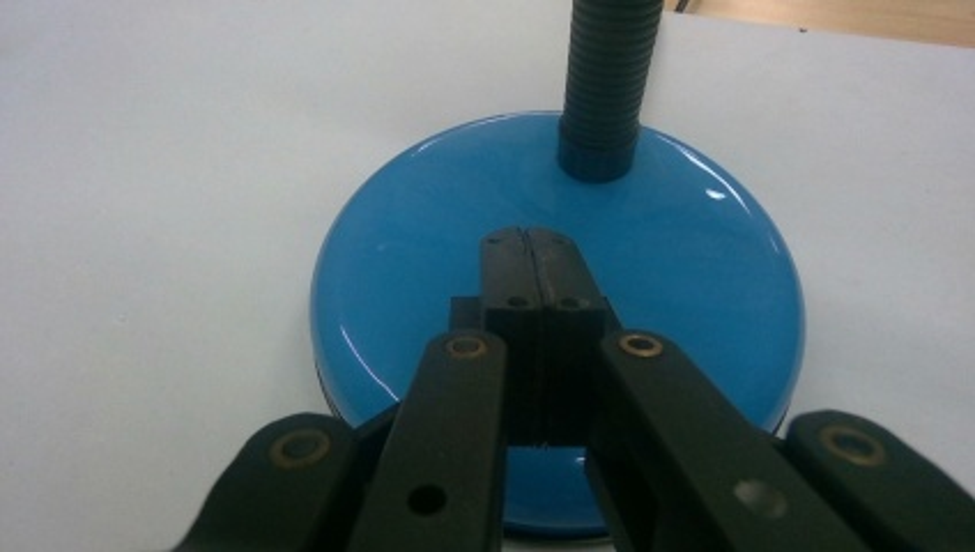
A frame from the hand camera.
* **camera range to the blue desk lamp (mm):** 138
